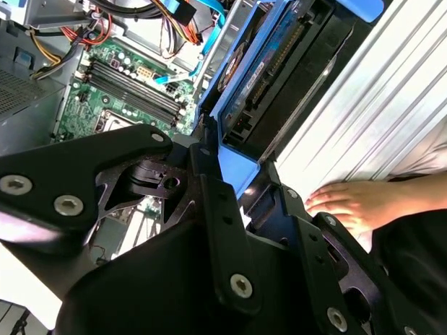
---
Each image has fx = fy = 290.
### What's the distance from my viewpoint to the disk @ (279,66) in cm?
12.2 centimeters.

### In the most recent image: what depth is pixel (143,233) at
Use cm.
47.6 centimeters.

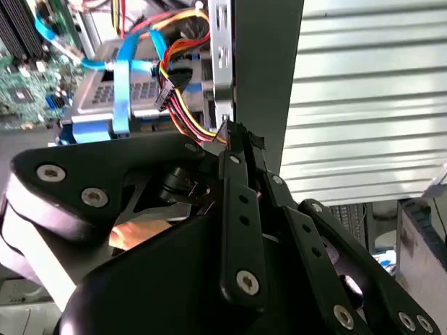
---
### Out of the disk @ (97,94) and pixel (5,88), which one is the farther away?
Pixel (5,88).

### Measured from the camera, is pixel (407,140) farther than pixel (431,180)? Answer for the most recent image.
No.

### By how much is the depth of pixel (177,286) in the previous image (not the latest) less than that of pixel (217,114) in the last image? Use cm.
13.2 centimeters.

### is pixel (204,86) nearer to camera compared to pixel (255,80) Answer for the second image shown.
No.

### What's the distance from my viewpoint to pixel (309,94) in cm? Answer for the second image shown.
39.6 centimeters.

